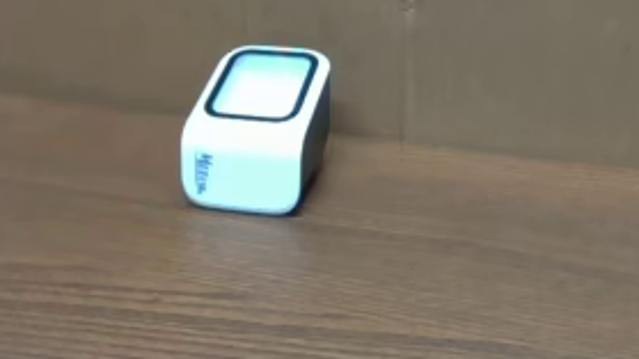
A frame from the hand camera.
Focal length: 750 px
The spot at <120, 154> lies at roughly 26 inches from the camera.
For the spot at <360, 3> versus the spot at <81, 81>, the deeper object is the spot at <81, 81>.
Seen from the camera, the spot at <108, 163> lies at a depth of 25 inches.
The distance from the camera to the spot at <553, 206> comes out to 21 inches.
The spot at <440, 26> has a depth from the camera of 24 inches.
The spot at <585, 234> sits 20 inches from the camera.
